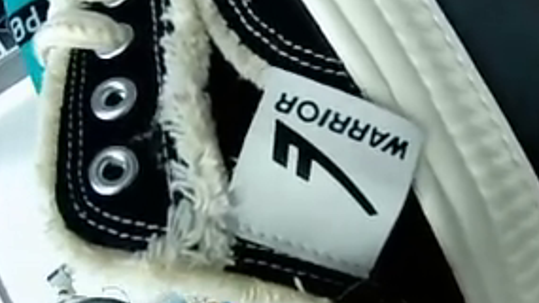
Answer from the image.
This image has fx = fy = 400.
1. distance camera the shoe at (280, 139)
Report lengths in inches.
approx. 3in
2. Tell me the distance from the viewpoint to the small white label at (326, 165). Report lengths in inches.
approx. 3in
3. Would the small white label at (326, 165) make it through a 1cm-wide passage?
no
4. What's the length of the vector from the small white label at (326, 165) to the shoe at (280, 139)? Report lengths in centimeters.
approx. 1cm
